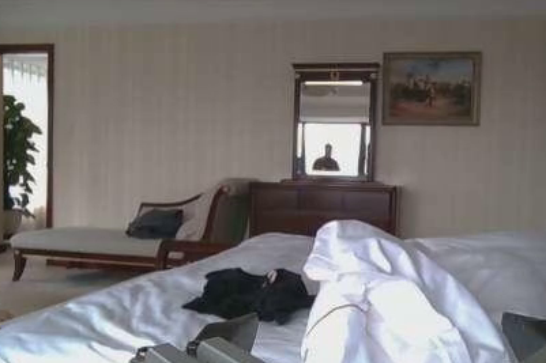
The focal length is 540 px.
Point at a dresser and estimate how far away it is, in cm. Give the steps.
Position in the image: (287, 207)
Endpoints: (251, 208), (398, 208)
Apparent size = 398 - 251 = 147 px
Real size ≈ 115.7 cm
Distance from the camera = focal length * real size / apparent size = 540 * 115.7 / 147 = 425.0 cm
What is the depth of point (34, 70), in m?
5.27
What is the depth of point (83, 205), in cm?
500.1
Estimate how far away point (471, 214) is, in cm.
444.6
